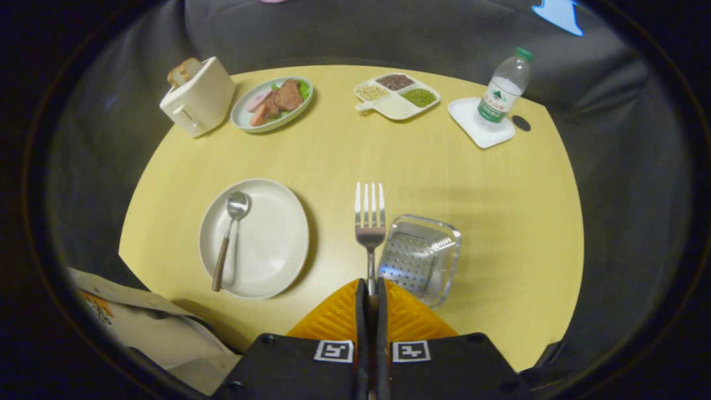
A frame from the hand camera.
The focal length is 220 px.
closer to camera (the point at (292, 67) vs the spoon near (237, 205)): the spoon near (237, 205)
